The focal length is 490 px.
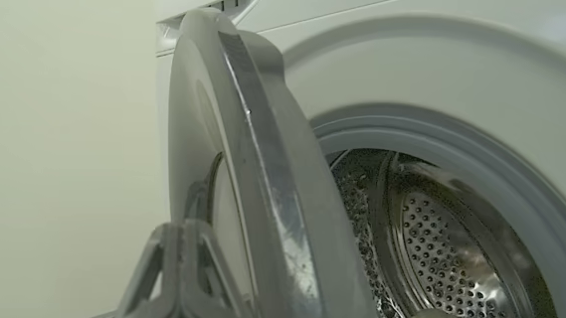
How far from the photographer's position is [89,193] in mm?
1277

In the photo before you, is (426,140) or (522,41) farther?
(426,140)

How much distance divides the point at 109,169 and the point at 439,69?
1.145m

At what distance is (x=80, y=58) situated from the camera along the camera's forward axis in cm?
122.7

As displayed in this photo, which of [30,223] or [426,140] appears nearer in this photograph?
[426,140]

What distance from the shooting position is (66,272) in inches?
49.59

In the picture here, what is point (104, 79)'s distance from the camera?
127.7 cm

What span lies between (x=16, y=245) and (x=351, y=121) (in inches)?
43.61

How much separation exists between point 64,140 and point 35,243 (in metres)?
0.285

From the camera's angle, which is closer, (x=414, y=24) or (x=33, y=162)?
(x=414, y=24)

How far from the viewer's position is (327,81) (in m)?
0.384

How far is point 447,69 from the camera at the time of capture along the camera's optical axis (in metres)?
0.316

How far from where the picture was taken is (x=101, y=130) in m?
1.286

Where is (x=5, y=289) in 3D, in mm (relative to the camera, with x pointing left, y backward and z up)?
(713, -1158, -341)

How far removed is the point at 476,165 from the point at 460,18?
0.283 feet

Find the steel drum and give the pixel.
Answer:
(445,252)

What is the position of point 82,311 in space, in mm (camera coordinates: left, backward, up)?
(560, -1298, -432)

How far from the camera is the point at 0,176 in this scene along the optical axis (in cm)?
112.6
